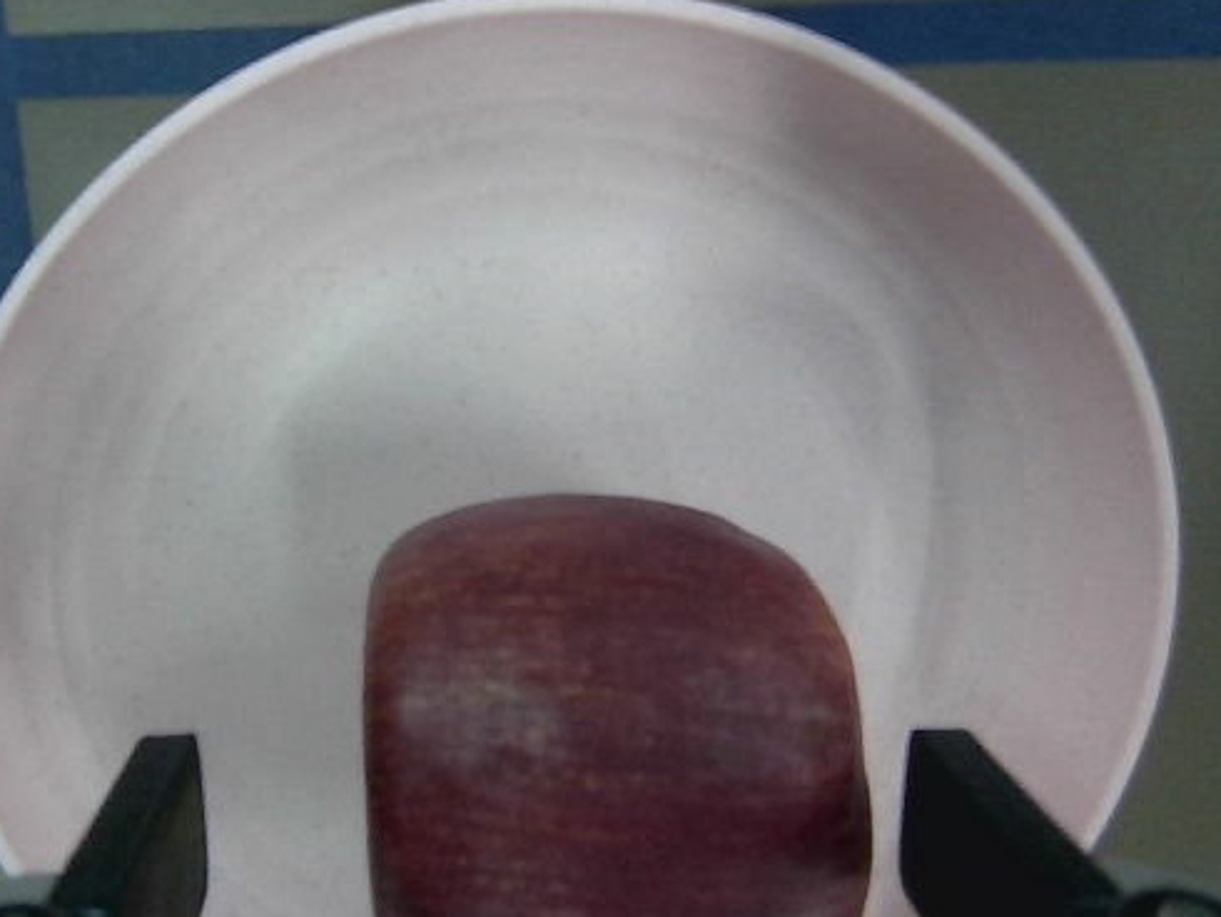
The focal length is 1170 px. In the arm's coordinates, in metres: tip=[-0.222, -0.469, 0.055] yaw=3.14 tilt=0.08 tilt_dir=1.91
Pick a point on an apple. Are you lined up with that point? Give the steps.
Apple: pixel (621, 821)
Going straight down, the gripper lands at: (550, 764)
Offset right in the picture ≈ 0.006 m
Offset up in the picture ≈ 0.007 m (measured parallel to the ground, though from here the point appears below the landing spot)
Picture right, in the arm's axes = (cos(yaw), sin(yaw)) = (cos(3.14), sin(3.14)) = (-1.000, 0.002)
Picture up, in the arm's axes = (-sin(yaw), cos(yaw)) = (-0.002, -1.000)
Move = offset right * picture right + offset up * picture up = 0.006 * (-1.000, 0.002) + 0.007 * (-0.002, -1.000) = (-0.006, -0.007) m
New position = tip + move = (-0.222, -0.469) + (-0.006, -0.007) = (-0.228, -0.476) m
Length of the move = sqrt((-0.006)^2 + (-0.007)^2) = 0.009 m
Lined up (within 0.02 m)? 0.009 < 0.02, so yes
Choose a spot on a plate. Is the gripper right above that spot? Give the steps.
Plate: pixel (536, 237)
Going straight down, the gripper lands at: (550, 764)
Offset right in the picture ≈ 0.001 m
Offset up in the picture ≈ 0.067 m
Picture right, in the arm's axes = (cos(yaw), sin(yaw)) = (cos(3.14), sin(3.14)) = (-1.000, 0.002)
Picture up, in the arm's axes = (-sin(yaw), cos(yaw)) = (-0.002, -1.000)
Move = offset right * picture right + offset up * picture up = 0.001 * (-1.000, 0.002) + 0.067 * (-0.002, -1.000) = (-0.001, -0.067) m
New position = tip + move = (-0.222, -0.469) + (-0.001, -0.067) = (-0.223, -0.536) m
Length of the move = sqrt((-0.001)^2 + (-0.067)^2) = 0.067 m
Lined up (within 0.02 m)? 0.067 >= 0.02, so no
